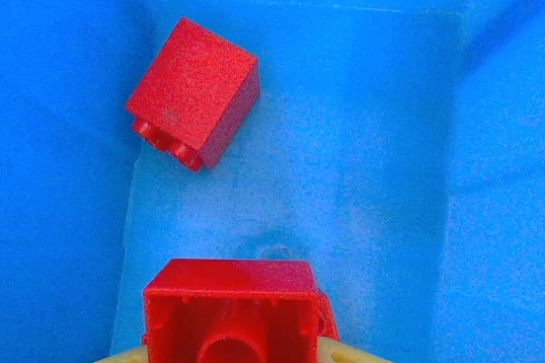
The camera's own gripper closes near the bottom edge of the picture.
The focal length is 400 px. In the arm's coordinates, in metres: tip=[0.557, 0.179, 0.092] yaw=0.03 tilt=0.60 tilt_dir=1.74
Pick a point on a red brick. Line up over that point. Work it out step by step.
Red brick: at (230, 307)
Where the gripper would land: (233, 361)
Error right in the image ≈ 0.001 m
Error up in the image ≈ 0.014 m
Image right, in the arm's axes = (cos(yaw), sin(yaw)) = (cos(0.03), sin(0.03)) = (1.000, 0.030)
Image up, in the arm's axes = (-sin(yaw), cos(yaw)) = (-0.030, 1.000)
Move = error right × image right + error up × image up = 0.001 × (1.000, 0.030) + 0.014 × (-0.030, 1.000) = (0.001, 0.014) m
Goal = tip + move = (0.557, 0.179) + (0.001, 0.014) = (0.558, 0.193) m
Length of the move = √(0.001² + 0.014²) = 0.014 m
Already lined up (within 0.02 m)? 0.014 < 0.02, so yes
